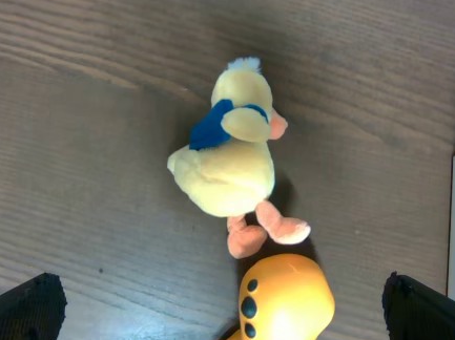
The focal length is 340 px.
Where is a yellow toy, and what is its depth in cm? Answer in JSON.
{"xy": [286, 298], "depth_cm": 22.0}
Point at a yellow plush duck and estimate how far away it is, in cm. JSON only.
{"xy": [221, 167], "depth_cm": 22.8}
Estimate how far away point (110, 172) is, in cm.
28.6
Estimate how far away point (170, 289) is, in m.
0.27
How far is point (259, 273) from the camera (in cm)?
23.4
